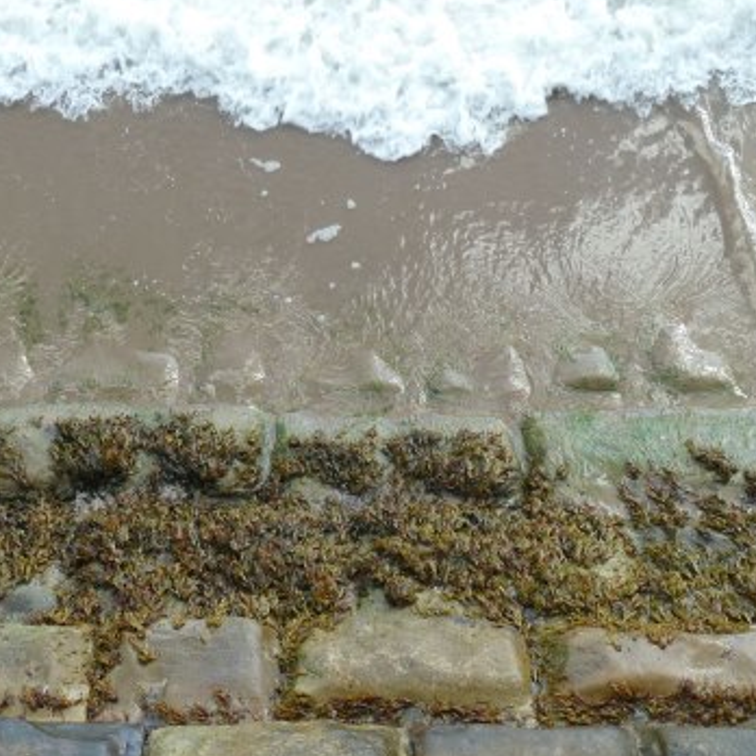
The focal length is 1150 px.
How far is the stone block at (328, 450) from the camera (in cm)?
331.6
